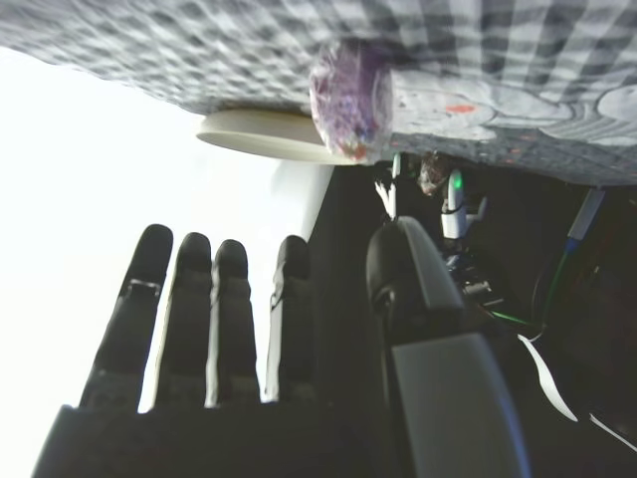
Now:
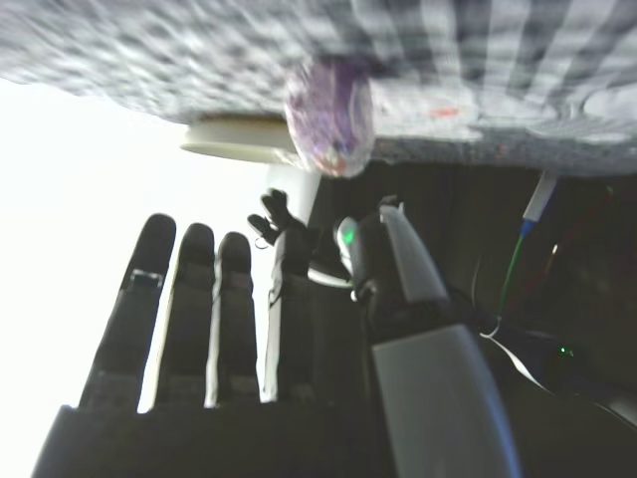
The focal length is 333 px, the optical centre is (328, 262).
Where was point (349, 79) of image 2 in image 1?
[374, 64]
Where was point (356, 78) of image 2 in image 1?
[380, 65]
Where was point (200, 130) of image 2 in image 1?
[219, 120]
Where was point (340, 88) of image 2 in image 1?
[365, 72]
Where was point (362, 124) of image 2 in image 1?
[383, 113]
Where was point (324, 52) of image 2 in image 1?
[352, 35]
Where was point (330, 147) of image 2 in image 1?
[352, 133]
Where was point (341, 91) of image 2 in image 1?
[366, 75]
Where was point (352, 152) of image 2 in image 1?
[373, 139]
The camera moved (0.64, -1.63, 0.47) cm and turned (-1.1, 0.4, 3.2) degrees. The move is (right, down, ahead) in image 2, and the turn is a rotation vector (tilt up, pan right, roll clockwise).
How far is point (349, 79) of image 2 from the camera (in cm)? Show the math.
In image 1: (374, 64)
Lens distortion: small
Without the rotation = (374, 64) rotated by (1.1, -0.4, -3.2) degrees = (361, 53)
Disparity in y = 53 - 79 = -26 px
Pixels from centre = 53 - 262 = -209 px
Depth = (focal length * move down - pixels from centre * move ahead) / disparity = (333 * (-1.63) - (-209) * 0.47) / (-26) = (-542.79 - (-98.23)) / (-26) = -444.56 / (-26) = 17.1 cm
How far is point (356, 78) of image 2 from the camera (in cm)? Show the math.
In image 1: (380, 65)
Lens distortion: small
Without the rotation = (380, 65) rotated by (1.1, -0.4, -3.2) degrees = (367, 54)
Disparity in y = 54 - 78 = -24 px
Pixels from centre = 54 - 262 = -208 px
Depth = (focal length * move down - pixels from centre * move ahead) / disparity = (333 * (-1.63) - (-208) * 0.47) / (-24) = (-542.79 - (-97.76)) / (-24) = -445.03 / (-24) = 18.5 cm
